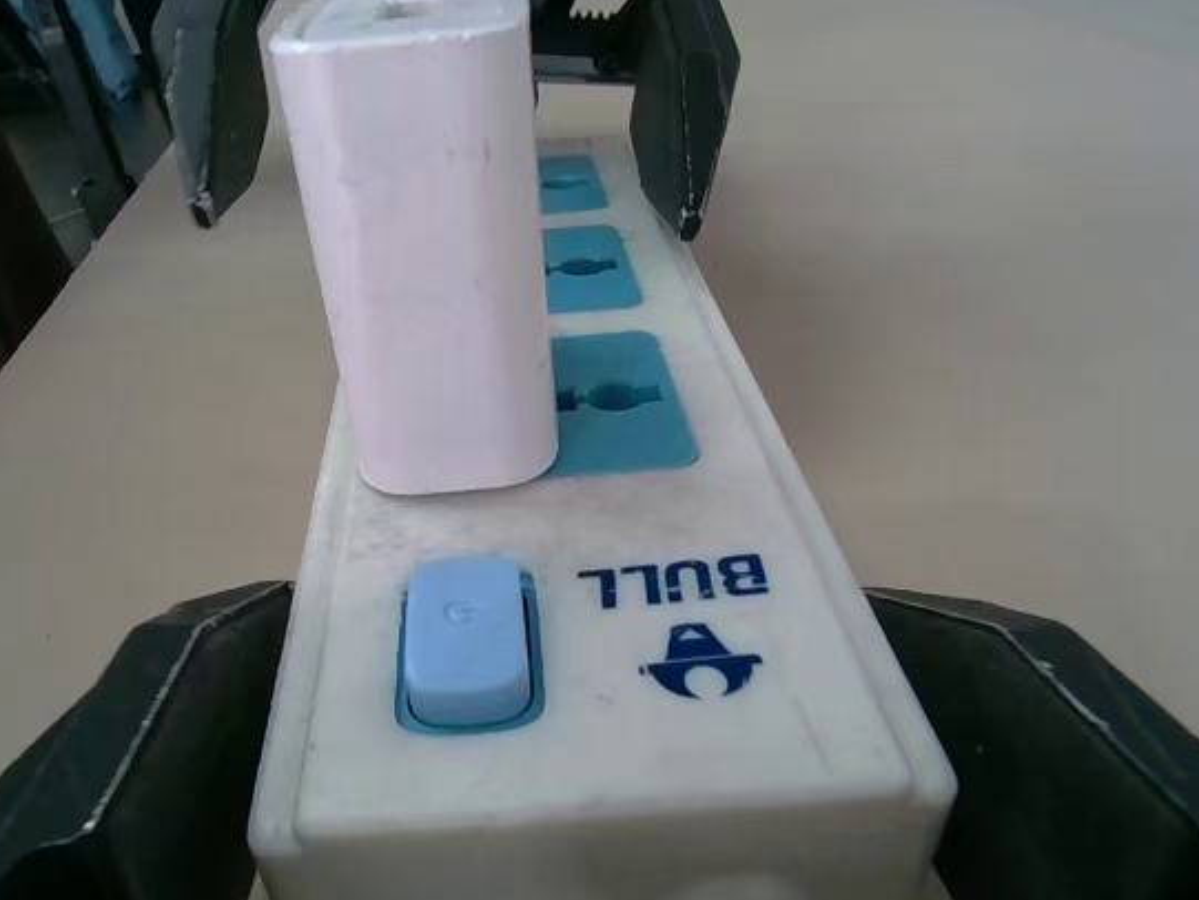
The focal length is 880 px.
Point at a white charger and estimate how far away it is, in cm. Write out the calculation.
Position in the image: (415, 238)
Endpoints: (314, 249), (542, 233)
Size in the image = sqrt((542 - 314)**2 + (249 - 233)**2) = 229 px
Physical size ~ 2.2 cm
Depth = focal length * physical size / size in the image = 880 * 2.2 / 229 = 8.5 cm
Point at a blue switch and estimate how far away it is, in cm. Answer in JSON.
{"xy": [466, 639], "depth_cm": 7.6}
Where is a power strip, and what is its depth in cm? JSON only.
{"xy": [579, 661], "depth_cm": 7.7}
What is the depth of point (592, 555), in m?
0.09
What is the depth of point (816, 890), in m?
0.07
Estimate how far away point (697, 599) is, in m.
0.08
